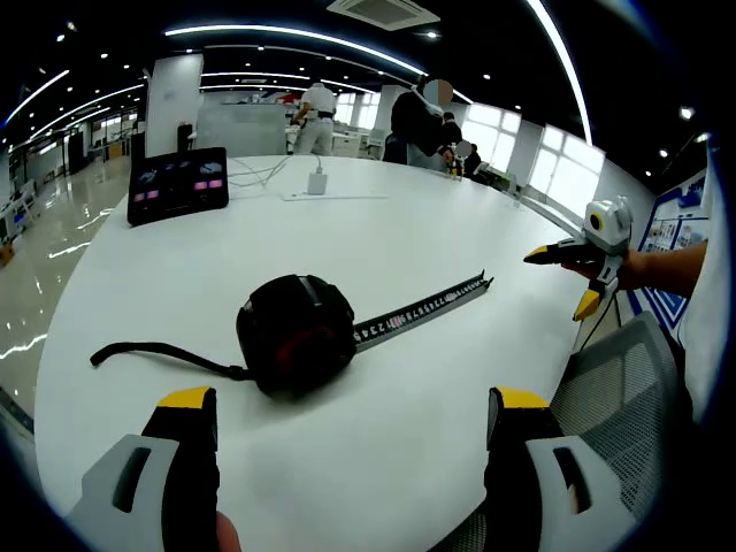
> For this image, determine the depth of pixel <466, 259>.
Roughly 0.439 metres.
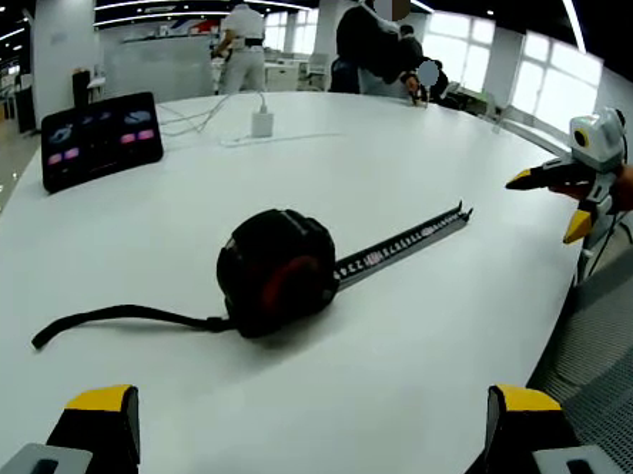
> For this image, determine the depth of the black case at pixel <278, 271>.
Roughly 0.181 metres.
